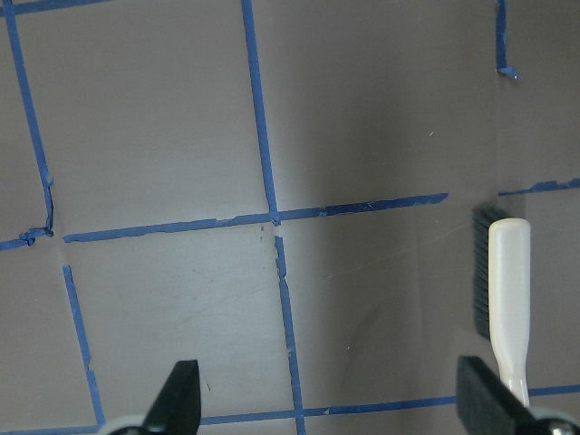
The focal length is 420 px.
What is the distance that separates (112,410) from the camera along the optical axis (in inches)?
20.15

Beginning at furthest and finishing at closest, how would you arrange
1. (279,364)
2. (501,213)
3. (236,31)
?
(279,364) > (501,213) > (236,31)

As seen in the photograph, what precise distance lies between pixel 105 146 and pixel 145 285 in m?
0.158

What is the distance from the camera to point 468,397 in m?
0.133

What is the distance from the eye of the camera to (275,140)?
440 millimetres

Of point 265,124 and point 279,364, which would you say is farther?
point 279,364

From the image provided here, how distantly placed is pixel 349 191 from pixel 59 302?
1.157 feet

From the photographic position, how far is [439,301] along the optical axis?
472 mm

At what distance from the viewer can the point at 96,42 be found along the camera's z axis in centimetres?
42.0

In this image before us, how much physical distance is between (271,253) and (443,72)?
25.6cm

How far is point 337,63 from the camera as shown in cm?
42.1

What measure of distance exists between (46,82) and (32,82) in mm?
15

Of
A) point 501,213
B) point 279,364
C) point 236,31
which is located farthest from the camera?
point 279,364

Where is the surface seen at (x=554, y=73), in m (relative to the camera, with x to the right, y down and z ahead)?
(0.254, -0.143, 0.419)

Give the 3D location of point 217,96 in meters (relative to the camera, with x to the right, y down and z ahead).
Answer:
(-0.080, -0.123, 0.431)

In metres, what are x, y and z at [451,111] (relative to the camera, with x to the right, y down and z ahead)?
(0.156, -0.108, 0.429)

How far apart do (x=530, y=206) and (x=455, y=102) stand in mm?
137

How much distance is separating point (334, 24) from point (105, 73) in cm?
23.4

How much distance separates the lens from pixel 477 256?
46.0cm

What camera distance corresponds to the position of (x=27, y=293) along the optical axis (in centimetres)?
48.5

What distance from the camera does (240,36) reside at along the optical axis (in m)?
0.417

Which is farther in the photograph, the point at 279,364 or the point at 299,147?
the point at 279,364

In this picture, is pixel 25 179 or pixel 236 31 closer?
pixel 236 31
